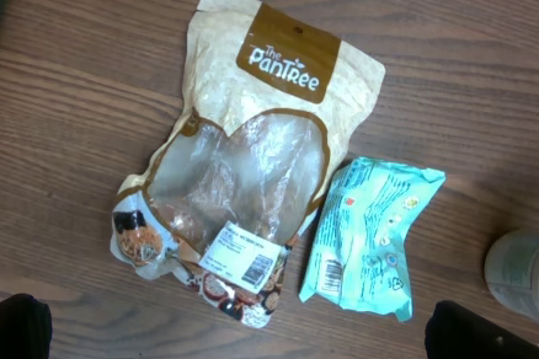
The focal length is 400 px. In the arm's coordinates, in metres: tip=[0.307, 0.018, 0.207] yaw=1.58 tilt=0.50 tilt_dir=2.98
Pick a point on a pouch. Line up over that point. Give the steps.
Pouch: pixel (259, 165)
Where the gripper would land: (208, 235)
Error right in the picture ≈ 0.035 m
Error up in the picture ≈ 0.049 m
Picture right, in the arm's axes = (cos(yaw), sin(yaw)) = (cos(1.58), sin(1.58)) = (-0.009, 1.000)
Picture up, in the arm's axes = (-sin(yaw), cos(yaw)) = (-1.000, -0.009)
Move = error right * picture right + error up * picture up = 0.035 * (-0.009, 1.000) + 0.049 * (-1.000, -0.009) = (-0.049, 0.035) m
Goal = tip + move = (0.307, 0.018) + (-0.049, 0.035) = (0.258, 0.053) m
Length of the move = sqrt((-0.049)^2 + 0.035^2) = 0.060 m
Lined up before moving (within 0.02 m)? 0.060 >= 0.02, so no
